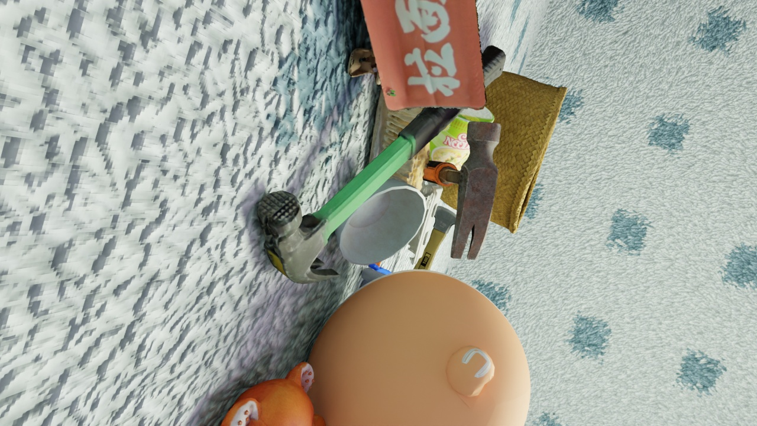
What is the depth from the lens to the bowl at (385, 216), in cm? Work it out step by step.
Edge pixels: (346, 259), (419, 190)
Actual size across the view: about 10.8 cm
Apparent size = sqrt((419 - 346)^2 + (259 - 190)^2) = 100 px
Focal length: about 540 px
Distance = focal length * actual size / apparent size = 540 * 10.8 / 100 = 58.3 cm
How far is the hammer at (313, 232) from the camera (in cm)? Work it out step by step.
Edge pixels: (259, 223), (505, 60)
Actual size across the view: about 26.8 cm
Apparent size = sqrt((505 - 259)^2 + (223 - 60)^2) = 295 px
Distance = focal length * actual size / apparent size = 540 * 26.8 / 295 = 49.1 cm
